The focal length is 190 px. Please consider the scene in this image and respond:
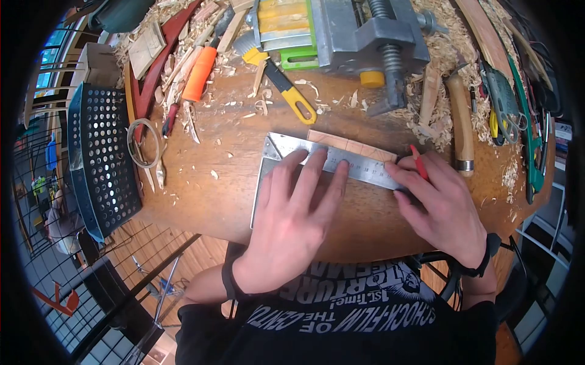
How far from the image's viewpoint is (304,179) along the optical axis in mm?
160

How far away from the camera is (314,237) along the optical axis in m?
0.156

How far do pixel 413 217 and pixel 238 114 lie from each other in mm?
243

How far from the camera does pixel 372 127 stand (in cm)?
20.2

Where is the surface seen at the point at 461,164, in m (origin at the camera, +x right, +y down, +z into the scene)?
(0.215, -0.025, 0.171)

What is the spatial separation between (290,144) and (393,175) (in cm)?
12.0

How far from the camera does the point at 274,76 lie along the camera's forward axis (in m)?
0.197

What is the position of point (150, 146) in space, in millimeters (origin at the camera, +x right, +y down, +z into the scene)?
(-254, -65, 248)

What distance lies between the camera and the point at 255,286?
0.183m

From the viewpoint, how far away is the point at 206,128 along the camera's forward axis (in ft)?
0.747

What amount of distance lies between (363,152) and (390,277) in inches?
7.26

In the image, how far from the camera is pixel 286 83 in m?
0.198

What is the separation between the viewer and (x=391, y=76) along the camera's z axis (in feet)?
0.283

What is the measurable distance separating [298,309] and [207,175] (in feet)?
0.738

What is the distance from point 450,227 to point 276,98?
23.6 centimetres

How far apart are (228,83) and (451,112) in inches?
11.80

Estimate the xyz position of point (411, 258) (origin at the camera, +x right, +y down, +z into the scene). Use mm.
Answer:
(236, 155, 309)

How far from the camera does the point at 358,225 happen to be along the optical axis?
23.7 cm

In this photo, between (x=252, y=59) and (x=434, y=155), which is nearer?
(x=434, y=155)
